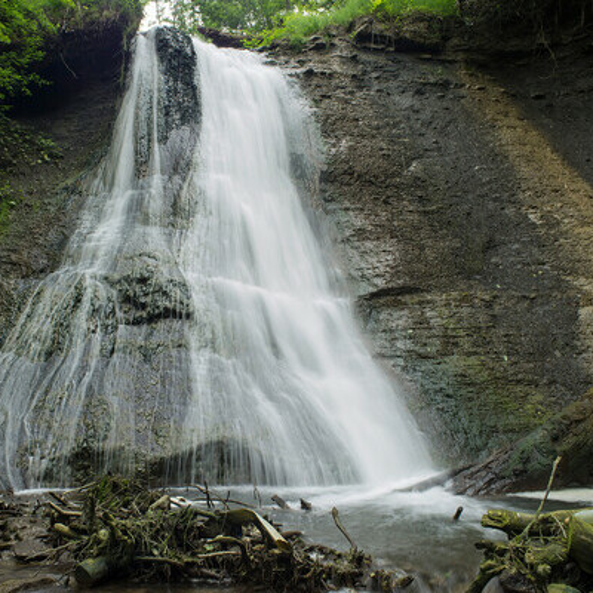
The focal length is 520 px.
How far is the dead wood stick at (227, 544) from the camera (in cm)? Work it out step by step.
Edge pixels: (212, 539), (250, 559)
Physical size ≈ 23.6 cm
Apparent size = √((250 - 212)² + (559 - 539)²) = 43 px
Distance from the camera = focal length × physical size / apparent size = 520 × 23.6 / 43 = 285.4 cm
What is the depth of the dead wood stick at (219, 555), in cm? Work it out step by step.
Edge pixels: (197, 555), (241, 553)
Physical size ≈ 24.4 cm
Apparent size = √((241 - 197)² + (555 - 553)²) = 44 px
Distance from the camera = focal length × physical size / apparent size = 520 × 24.4 / 44 = 288.4 cm
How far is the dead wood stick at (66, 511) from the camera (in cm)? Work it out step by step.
Edge pixels: (45, 503), (81, 515)
Physical size ≈ 24.5 cm
Apparent size = √((81 - 45)² + (515 - 503)²) = 38 px
Distance from the camera = focal length × physical size / apparent size = 520 × 24.5 / 38 = 335.3 cm
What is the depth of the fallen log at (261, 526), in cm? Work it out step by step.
Edge pixels: (220, 513), (290, 546)
Physical size ≈ 43.0 cm
Apparent size = √((290 - 220)² + (546 - 513)²) = 77 px
Distance from the camera = focal length × physical size / apparent size = 520 × 43.0 / 77 = 290.4 cm
